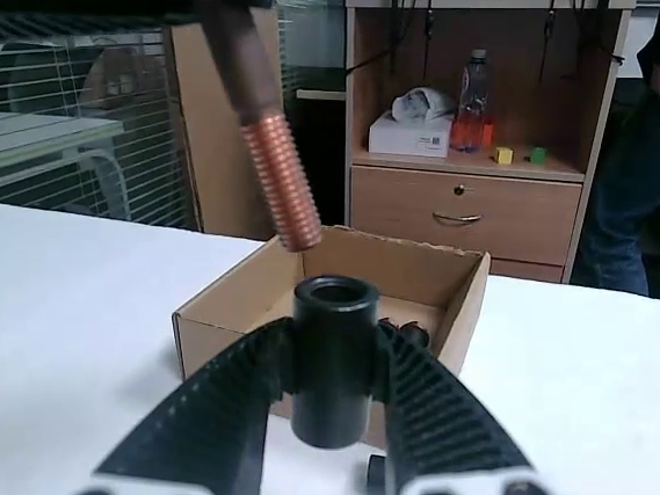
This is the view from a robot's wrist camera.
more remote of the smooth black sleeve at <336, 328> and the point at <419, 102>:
The point at <419, 102>
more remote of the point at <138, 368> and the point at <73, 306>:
The point at <73, 306>
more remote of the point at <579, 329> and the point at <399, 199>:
The point at <399, 199>
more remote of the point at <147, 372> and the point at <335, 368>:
The point at <147, 372>
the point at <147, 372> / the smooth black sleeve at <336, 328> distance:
28.2 centimetres
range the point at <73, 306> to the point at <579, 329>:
40.8 centimetres
